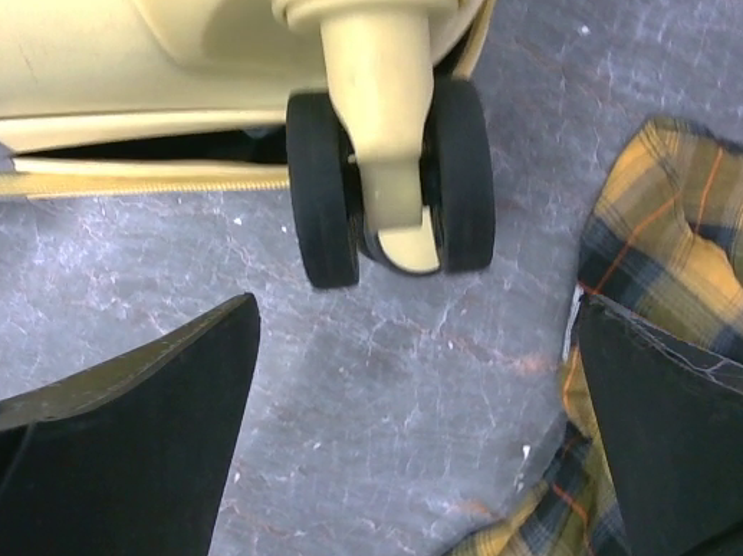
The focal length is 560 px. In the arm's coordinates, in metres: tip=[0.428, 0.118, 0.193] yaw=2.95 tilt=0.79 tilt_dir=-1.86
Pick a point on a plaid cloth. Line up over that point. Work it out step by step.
Plaid cloth: at (687, 214)
Spot straight below the gripper: (393, 247)
Error right in the image: about 0.182 m
Error up in the image: about 0.011 m
Image right, in the arm's axes = (cos(yaw), sin(yaw)) = (cos(2.95), sin(2.95)) = (-0.982, 0.190)
Image up, in the arm's axes = (-sin(yaw), cos(yaw)) = (-0.190, -0.982)
Move = error right * image right + error up * image up = 0.182 * (-0.982, 0.190) + 0.011 * (-0.190, -0.982) = (-0.181, 0.024) m
Goal = tip + move = (0.428, 0.118) + (-0.181, 0.024) = (0.247, 0.142) m
Length of the move = sqrt((-0.181)^2 + 0.024^2) = 0.183 m
Already lined up (within 0.02 m)? 0.183 >= 0.02, so no
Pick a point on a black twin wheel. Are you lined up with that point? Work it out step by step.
Black twin wheel: at (457, 180)
Spot straight below the gripper: (393, 247)
Error right in the image: about 0.008 m
Error up in the image: about 0.032 m
Image right, in the arm's axes = (cos(yaw), sin(yaw)) = (cos(2.95), sin(2.95)) = (-0.982, 0.190)
Image up, in the arm's axes = (-sin(yaw), cos(yaw)) = (-0.190, -0.982)
Move = error right * image right + error up * image up = 0.008 * (-0.982, 0.190) + 0.032 * (-0.190, -0.982) = (-0.014, -0.030) m
Goal = tip + move = (0.428, 0.118) + (-0.014, -0.030) = (0.414, 0.088) m
Length of the move = sqrt((-0.014)^2 + (-0.030)^2) = 0.033 m
Lined up (within 0.02 m)? 0.033 >= 0.02, so no
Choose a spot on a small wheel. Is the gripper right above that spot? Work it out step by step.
Small wheel: at (324, 187)
Spot straight below the gripper: (393, 247)
Error right in the image: about -0.023 m
Error up in the image: about 0.030 m
Image right, in the arm's axes = (cos(yaw), sin(yaw)) = (cos(2.95), sin(2.95)) = (-0.982, 0.190)
Image up, in the arm's axes = (-sin(yaw), cos(yaw)) = (-0.190, -0.982)
Move = error right * image right + error up * image up = -0.023 * (-0.982, 0.190) + 0.030 * (-0.190, -0.982) = (0.017, -0.034) m
Goal = tip + move = (0.428, 0.118) + (0.017, -0.034) = (0.445, 0.084) m
Length of the move = sqrt(0.017^2 + (-0.034)^2) = 0.038 m
Lined up (within 0.02 m)? 0.038 >= 0.02, so no
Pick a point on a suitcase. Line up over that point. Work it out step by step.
Suitcase: at (167, 42)
Spot straight below the gripper: (393, 247)
Error right in the image: about -0.054 m
Error up in the image: about 0.061 m
Image right, in the arm's axes = (cos(yaw), sin(yaw)) = (cos(2.95), sin(2.95)) = (-0.982, 0.190)
Image up, in the arm's axes = (-sin(yaw), cos(yaw)) = (-0.190, -0.982)
Move = error right * image right + error up * image up = -0.054 * (-0.982, 0.190) + 0.061 * (-0.190, -0.982) = (0.041, -0.070) m
Goal = tip + move = (0.428, 0.118) + (0.041, -0.070) = (0.469, 0.048) m
Length of the move = sqrt(0.041^2 + (-0.070)^2) = 0.081 m
Already lined up (within 0.02 m)? 0.081 >= 0.02, so no
